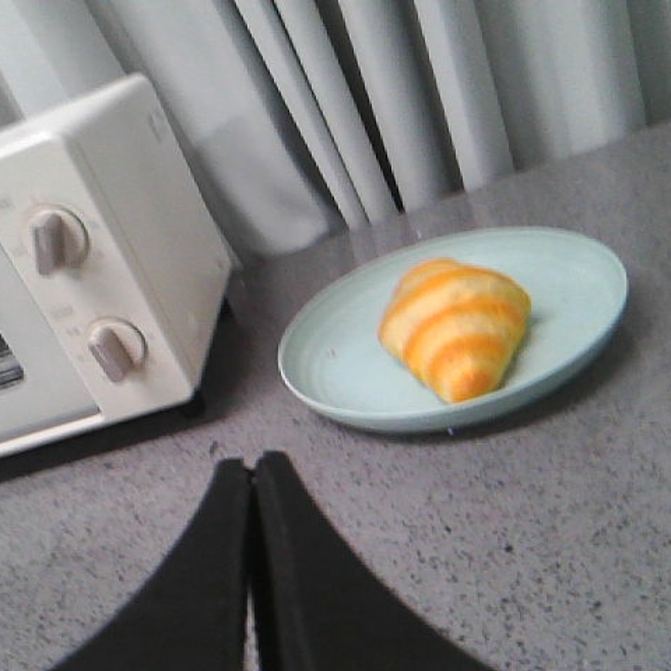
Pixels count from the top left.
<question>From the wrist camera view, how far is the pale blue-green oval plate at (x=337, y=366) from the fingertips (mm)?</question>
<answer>~323 millimeters</answer>
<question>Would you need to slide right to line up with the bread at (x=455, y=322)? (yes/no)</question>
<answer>yes</answer>
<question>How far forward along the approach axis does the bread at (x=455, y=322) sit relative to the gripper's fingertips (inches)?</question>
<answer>~9 inches</answer>
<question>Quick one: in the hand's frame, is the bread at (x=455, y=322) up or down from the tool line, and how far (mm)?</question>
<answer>56 millimeters down</answer>
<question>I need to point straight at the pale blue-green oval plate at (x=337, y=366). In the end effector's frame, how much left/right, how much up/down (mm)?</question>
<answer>55 millimeters right, 110 millimeters down</answer>
